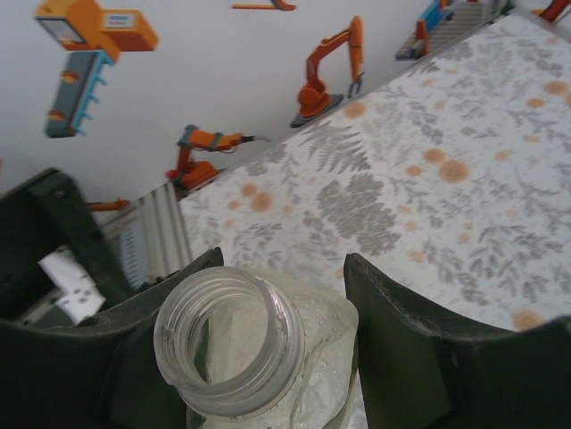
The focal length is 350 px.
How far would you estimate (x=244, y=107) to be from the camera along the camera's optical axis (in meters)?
0.66

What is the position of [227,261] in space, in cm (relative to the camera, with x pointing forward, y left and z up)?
(57.3, 9.8, -7.9)

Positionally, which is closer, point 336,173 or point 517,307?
point 517,307

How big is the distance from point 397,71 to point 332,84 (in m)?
0.15

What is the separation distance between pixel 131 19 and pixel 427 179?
1.575 ft

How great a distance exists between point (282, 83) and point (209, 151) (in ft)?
0.64

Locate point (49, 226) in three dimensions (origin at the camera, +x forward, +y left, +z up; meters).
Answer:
(0.204, 0.139, -0.008)

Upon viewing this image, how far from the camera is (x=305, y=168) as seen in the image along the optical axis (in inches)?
24.05

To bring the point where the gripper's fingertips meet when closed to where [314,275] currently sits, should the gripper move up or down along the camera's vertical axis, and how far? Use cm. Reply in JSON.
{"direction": "down", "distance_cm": 7.1}

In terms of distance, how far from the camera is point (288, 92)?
0.67m

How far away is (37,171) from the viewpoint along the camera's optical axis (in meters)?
0.60

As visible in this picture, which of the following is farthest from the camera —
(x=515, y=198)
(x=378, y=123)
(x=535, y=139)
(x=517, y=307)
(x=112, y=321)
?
(x=378, y=123)

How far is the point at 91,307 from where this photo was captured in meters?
0.40

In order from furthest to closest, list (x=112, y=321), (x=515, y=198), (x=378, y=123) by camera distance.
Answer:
(x=378, y=123), (x=515, y=198), (x=112, y=321)

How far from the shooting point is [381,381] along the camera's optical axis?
9.1 cm

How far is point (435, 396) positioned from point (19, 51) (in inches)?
24.24

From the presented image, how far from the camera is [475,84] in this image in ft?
1.88

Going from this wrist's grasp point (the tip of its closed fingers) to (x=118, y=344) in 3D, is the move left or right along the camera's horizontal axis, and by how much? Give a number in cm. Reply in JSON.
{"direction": "left", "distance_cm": 2.6}

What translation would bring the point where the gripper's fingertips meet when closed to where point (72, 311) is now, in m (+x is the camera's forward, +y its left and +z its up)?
(0.244, 0.241, -0.092)

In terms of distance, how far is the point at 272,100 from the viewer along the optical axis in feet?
2.19

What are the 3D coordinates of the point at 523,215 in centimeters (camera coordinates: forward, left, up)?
(44.4, -30.2, -0.3)

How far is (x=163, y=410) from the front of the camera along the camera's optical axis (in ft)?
0.26

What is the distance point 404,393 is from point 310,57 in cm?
63.8

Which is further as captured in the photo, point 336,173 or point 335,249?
point 336,173

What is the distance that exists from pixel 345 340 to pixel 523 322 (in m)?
0.37

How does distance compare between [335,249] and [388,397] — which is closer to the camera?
[388,397]

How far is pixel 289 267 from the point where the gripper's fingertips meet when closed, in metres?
0.38
